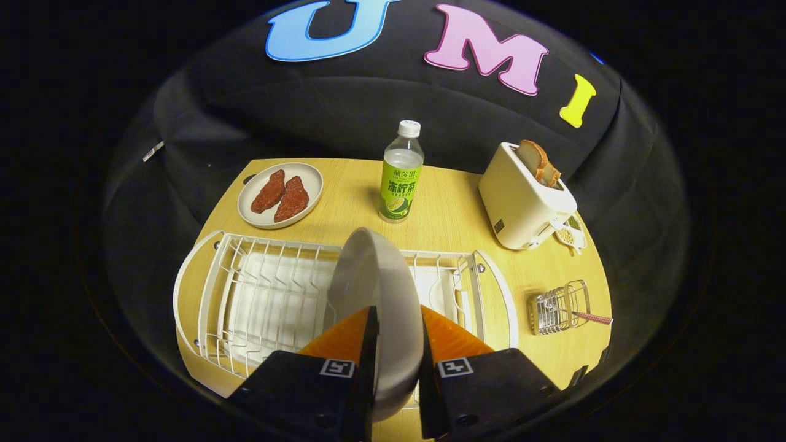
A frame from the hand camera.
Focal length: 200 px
(1) Would you mind estimating how wide the green-labelled bottle is in inches? No need to be exact. Say it as you would aloud.
Solution: two inches
(2) The wooden table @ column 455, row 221 or the cream toaster: which one is farther away from the camera?
Solution: the wooden table
(3) Depth reading at the small dish in inches? No need to be exact. Say it as you would aloud.
Solution: fifteen inches
(4) Estimate depth: the green-labelled bottle. Use inches. No need to be exact. Say it as you would aloud.
Solution: eleven inches
